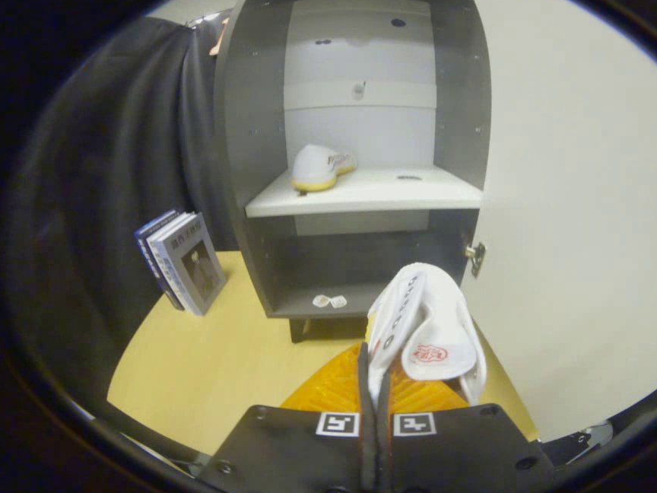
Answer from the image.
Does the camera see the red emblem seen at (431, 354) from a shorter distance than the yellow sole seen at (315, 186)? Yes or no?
Yes.
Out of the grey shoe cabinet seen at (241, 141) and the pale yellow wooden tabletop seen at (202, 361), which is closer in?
The grey shoe cabinet.
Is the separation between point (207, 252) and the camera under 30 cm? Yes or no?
No.
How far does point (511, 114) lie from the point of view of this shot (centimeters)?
19.5 cm.
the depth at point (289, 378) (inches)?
15.6 in.
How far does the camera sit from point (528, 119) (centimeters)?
16.8 cm.
